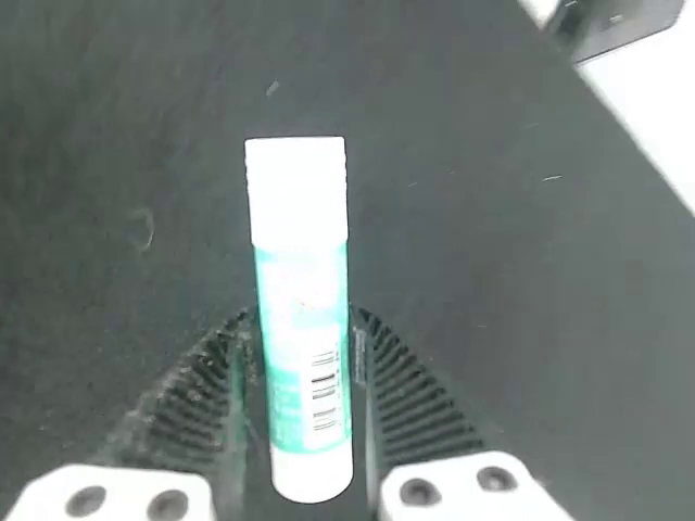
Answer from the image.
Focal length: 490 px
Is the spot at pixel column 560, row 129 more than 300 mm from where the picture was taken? No
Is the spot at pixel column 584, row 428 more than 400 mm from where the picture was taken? No
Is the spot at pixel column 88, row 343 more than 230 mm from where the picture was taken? No
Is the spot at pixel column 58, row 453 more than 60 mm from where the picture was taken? Yes
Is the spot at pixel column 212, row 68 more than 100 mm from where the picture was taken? Yes
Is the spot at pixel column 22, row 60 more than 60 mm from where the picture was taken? Yes
